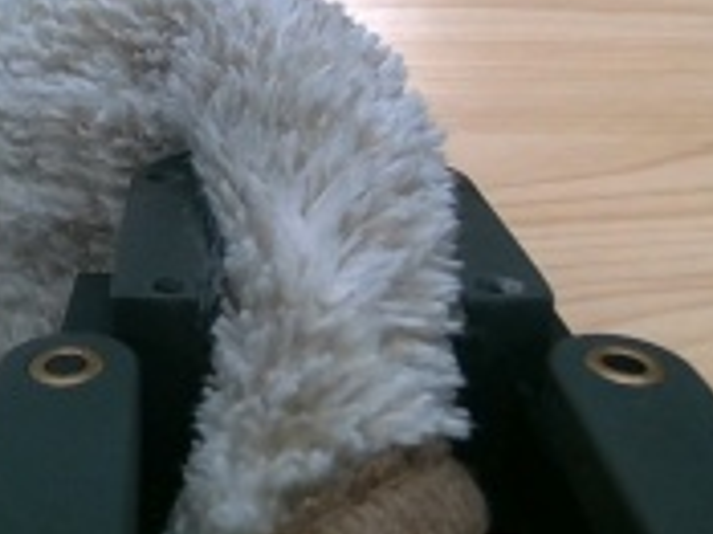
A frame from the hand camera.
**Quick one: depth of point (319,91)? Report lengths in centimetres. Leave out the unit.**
9.3

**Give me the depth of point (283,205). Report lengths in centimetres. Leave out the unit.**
8.7

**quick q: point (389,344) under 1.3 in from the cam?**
no

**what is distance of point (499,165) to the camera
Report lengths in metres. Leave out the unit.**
0.228

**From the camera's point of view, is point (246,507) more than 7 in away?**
no

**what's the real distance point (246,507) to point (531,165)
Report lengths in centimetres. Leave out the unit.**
17.1

